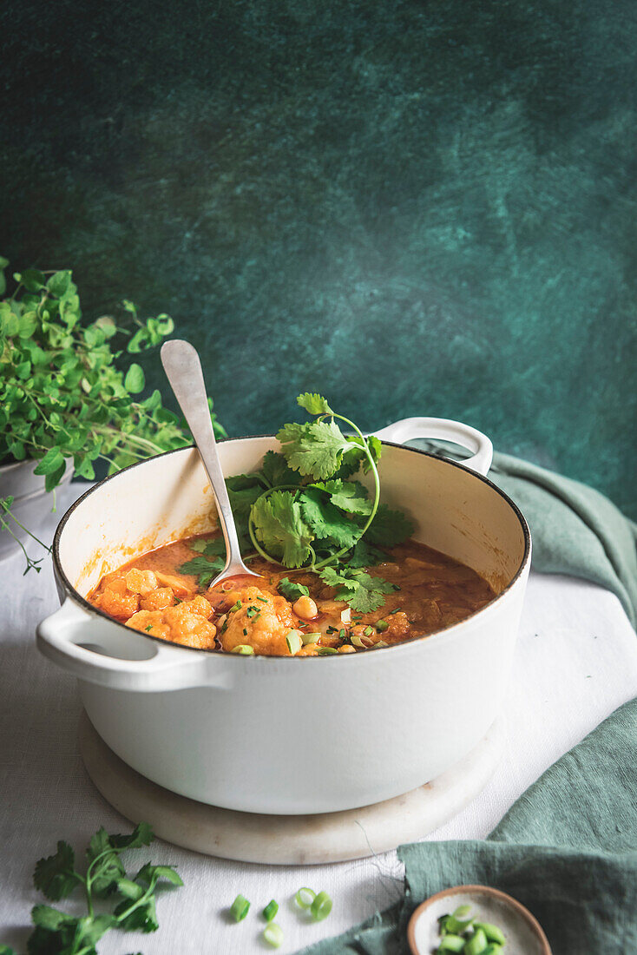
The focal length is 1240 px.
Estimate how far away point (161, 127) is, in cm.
94.8
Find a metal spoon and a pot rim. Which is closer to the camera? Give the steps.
Metal spoon: at (206, 440), depth ≈ 74.2 cm
Pot rim: at (264, 656), depth ≈ 53.6 cm
Depths: 53.6 < 74.2
Closer to the camera: pot rim
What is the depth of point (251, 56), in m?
0.943
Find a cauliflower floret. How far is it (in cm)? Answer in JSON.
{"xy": [179, 623], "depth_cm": 62.8}
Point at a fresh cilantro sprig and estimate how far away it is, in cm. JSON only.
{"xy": [313, 510], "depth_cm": 73.4}
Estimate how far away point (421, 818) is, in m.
0.621
